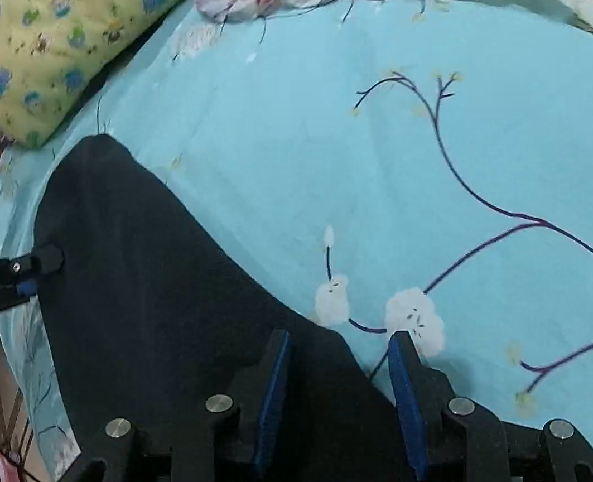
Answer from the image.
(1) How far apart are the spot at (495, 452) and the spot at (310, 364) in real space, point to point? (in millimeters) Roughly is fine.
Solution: ~72 mm.
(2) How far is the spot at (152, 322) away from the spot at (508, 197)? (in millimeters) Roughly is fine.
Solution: ~160 mm.
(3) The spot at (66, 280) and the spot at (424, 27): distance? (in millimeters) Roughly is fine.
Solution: ~278 mm.
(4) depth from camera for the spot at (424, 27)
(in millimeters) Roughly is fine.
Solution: ~165 mm.
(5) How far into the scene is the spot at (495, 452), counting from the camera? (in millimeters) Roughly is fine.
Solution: ~53 mm.
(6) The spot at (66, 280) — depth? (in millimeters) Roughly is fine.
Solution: ~196 mm.
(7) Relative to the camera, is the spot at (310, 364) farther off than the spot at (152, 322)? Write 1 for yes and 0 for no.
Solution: 0
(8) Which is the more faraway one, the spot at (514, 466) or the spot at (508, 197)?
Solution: The spot at (508, 197).
